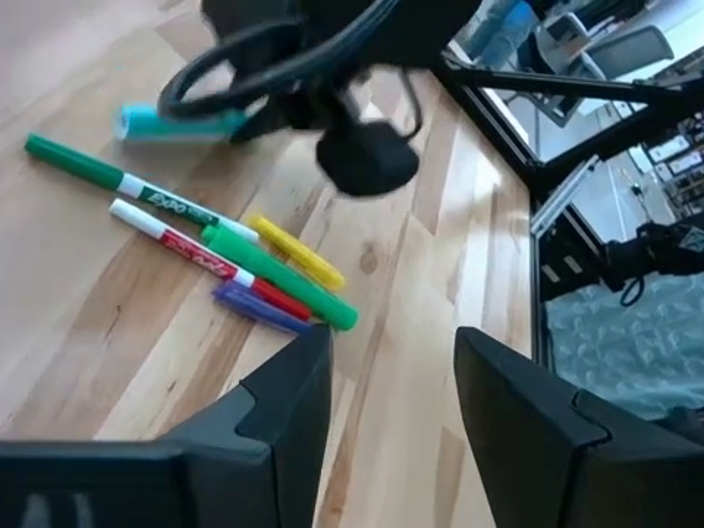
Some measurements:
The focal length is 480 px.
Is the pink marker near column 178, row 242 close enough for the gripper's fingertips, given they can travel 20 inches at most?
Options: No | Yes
Yes
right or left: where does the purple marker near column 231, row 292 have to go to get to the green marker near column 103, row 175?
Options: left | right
left
